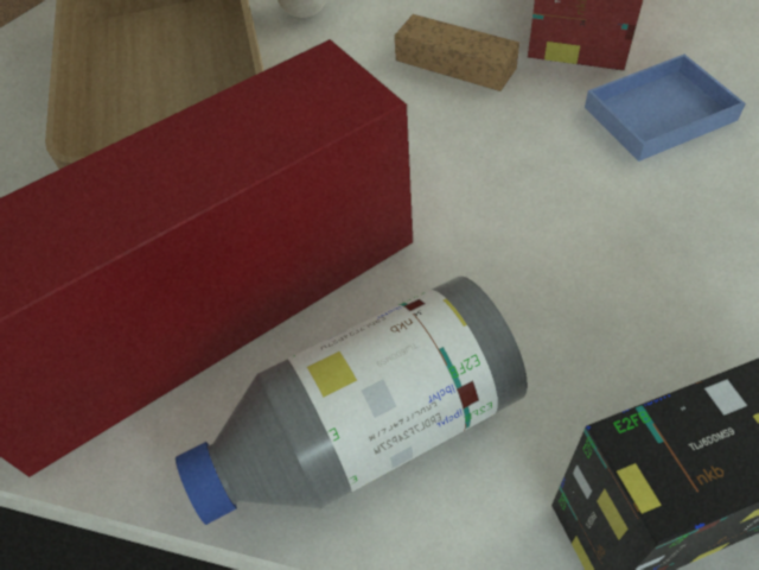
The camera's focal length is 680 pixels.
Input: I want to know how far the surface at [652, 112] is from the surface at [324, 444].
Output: 305 millimetres
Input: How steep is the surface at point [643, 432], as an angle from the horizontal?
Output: 0 deg
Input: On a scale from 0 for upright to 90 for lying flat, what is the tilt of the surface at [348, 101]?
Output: 90 deg
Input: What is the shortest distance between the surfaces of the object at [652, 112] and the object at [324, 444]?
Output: 161 millimetres
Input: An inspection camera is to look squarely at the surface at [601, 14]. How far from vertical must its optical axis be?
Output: 90 deg
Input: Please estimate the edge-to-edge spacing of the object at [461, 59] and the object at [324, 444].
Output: 183 millimetres
